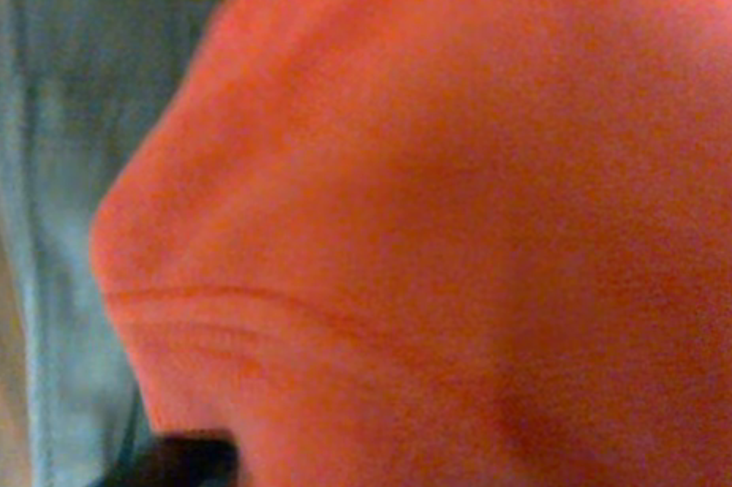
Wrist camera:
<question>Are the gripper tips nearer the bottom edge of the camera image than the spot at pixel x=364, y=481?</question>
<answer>No.</answer>
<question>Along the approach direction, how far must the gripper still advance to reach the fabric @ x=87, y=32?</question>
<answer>It's 6.4 centimeters.</answer>
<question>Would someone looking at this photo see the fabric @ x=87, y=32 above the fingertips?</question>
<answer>Yes.</answer>
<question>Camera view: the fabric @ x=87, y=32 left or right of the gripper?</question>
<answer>Left.</answer>
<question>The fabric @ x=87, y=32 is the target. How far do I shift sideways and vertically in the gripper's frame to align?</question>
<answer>Move 7.5 centimeters to the left and 6.1 centimeters up.</answer>
